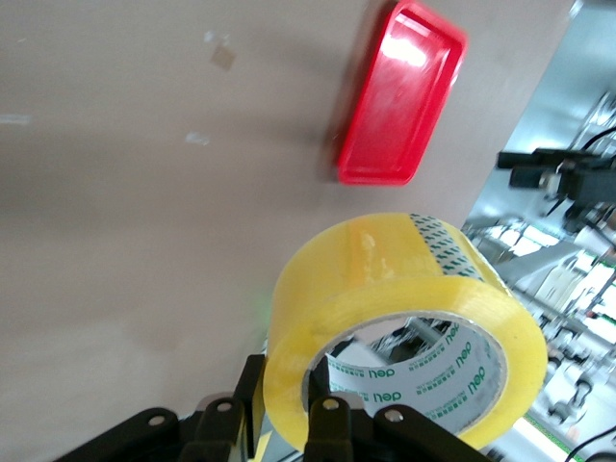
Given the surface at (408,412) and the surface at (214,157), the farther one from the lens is the surface at (214,157).
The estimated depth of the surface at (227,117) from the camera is 544 mm.
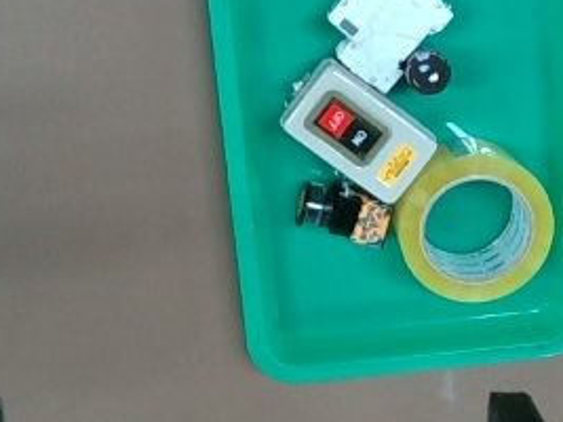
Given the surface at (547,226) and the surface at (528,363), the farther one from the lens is the surface at (528,363).
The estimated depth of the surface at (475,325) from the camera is 654 mm.
